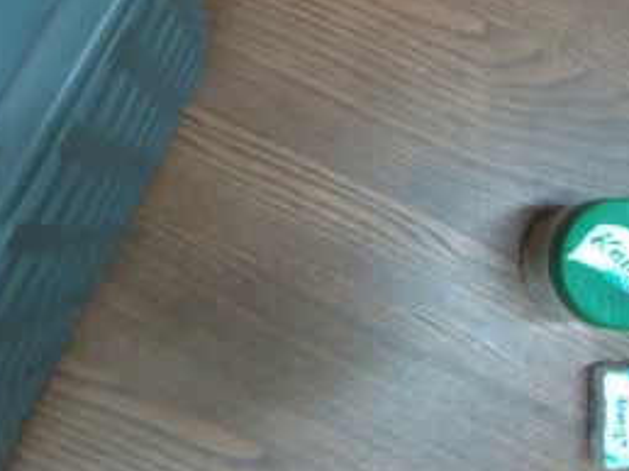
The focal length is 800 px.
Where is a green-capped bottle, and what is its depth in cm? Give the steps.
Pixel: (603, 259)
Edges: (607, 198), (607, 328)
Span in pixels = 328 − 198 = 130 px
Actual span ≈ 6.3 cm
Depth = focal length × actual span ÷ span in pixels = 800 × 6.3 ÷ 130 = 38.8 cm
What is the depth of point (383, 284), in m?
0.47
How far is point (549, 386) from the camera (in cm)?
46.3
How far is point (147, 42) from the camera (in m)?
0.31
